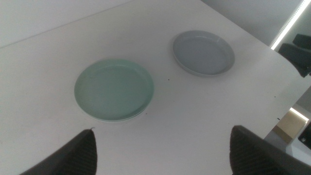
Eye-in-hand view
Prompt: If the gripper were to line up with the green bowl at (114, 88), would it shift left or right? Answer in JSON.
Response: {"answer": "left"}

Prompt: Forward distance along the approach axis, fingertips to the green bowl at (114, 88), in inches? Answer in JSON.
Response: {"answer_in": 15.9}

